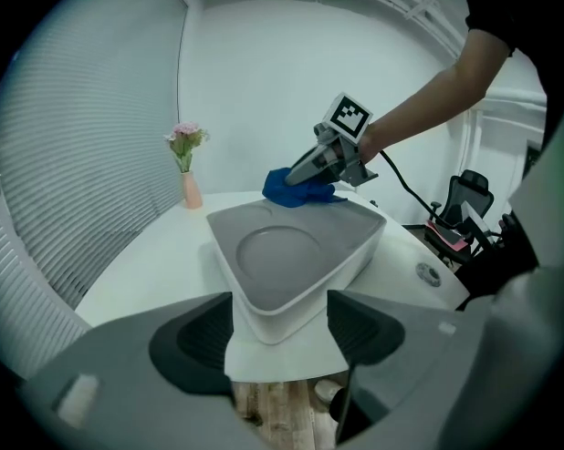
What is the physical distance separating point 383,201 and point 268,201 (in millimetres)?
1646

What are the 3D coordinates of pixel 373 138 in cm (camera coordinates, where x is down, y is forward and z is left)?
(-15.5, 19.9, -16.7)

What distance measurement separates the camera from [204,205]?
46.0 centimetres

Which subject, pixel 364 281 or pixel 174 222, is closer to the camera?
pixel 364 281

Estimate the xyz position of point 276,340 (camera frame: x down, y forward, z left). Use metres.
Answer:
(0.116, 0.115, 0.005)

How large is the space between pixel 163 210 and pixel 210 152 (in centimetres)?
57.1

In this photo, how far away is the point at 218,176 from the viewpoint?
104.0 cm

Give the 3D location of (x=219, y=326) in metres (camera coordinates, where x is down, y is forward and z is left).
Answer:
(0.056, 0.062, 0.034)

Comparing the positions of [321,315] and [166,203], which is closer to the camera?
[321,315]

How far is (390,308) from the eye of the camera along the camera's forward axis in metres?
0.047

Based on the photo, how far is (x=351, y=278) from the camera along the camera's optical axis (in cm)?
18.0

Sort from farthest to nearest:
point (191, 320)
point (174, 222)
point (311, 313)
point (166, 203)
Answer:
point (166, 203), point (174, 222), point (311, 313), point (191, 320)

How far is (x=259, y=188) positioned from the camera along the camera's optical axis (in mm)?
1145

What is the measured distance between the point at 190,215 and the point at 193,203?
56mm

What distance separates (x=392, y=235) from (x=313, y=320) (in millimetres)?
303

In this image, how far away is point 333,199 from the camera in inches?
10.40

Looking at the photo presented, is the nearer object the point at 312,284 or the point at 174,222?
the point at 312,284

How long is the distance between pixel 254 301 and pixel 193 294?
0.147 m

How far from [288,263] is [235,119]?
1154mm

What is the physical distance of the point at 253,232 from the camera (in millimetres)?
172

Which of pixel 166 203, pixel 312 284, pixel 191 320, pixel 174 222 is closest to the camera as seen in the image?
pixel 191 320

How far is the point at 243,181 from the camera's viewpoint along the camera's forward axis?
3.602ft

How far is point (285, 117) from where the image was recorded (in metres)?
0.886
